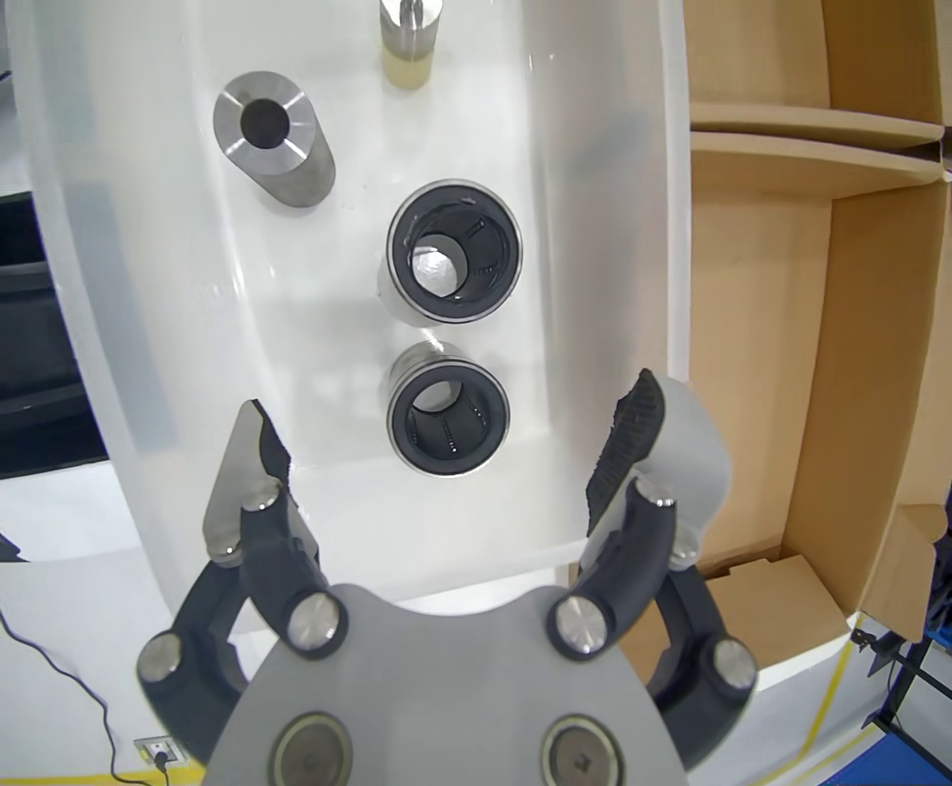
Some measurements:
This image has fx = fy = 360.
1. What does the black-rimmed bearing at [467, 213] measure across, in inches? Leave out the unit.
2.0
